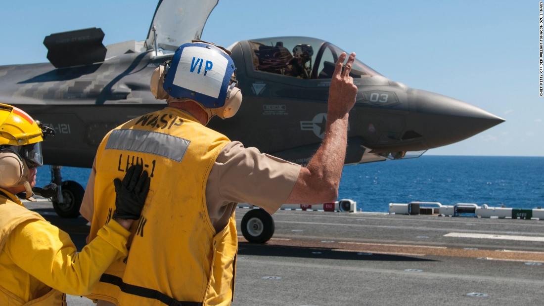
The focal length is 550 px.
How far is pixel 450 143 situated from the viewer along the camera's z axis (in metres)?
9.06

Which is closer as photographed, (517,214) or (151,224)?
(151,224)

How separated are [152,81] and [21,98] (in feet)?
31.4

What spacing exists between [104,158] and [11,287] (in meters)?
0.67

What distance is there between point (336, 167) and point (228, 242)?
590 mm

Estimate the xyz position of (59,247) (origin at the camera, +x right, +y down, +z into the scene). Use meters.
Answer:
(-0.89, 0.40, 2.32)

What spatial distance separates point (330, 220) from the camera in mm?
15148

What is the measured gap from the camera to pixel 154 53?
10.9m

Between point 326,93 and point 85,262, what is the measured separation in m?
7.20

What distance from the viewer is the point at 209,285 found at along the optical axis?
7.64 ft

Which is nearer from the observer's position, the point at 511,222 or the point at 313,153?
the point at 313,153

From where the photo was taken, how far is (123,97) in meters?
10.2

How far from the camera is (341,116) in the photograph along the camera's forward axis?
2492 millimetres

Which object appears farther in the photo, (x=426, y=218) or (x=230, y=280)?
(x=426, y=218)

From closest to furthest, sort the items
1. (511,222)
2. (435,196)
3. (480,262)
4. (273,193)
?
(273,193)
(480,262)
(511,222)
(435,196)

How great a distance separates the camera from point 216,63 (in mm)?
2621

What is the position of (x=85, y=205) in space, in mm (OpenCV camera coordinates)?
(-922, 261, 2736)

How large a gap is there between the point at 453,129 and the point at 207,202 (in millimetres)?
7352

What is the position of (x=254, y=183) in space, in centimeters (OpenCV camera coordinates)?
(-7, 12, 222)

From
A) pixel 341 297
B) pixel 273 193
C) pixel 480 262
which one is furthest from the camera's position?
pixel 480 262

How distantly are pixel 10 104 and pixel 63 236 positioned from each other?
9591 millimetres

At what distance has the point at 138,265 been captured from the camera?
7.62 ft

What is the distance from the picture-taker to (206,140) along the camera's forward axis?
232 centimetres
